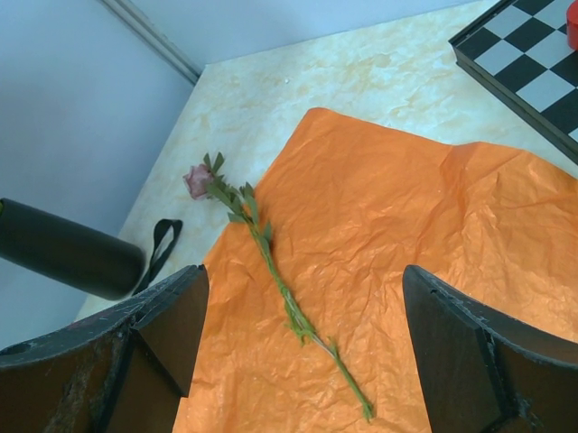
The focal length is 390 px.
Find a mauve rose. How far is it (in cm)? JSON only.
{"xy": [199, 178], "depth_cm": 61.8}
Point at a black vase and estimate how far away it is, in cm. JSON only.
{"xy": [48, 244], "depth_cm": 53.8}
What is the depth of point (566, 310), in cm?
30.1
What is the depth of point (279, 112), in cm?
64.2
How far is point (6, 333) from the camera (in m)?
0.670
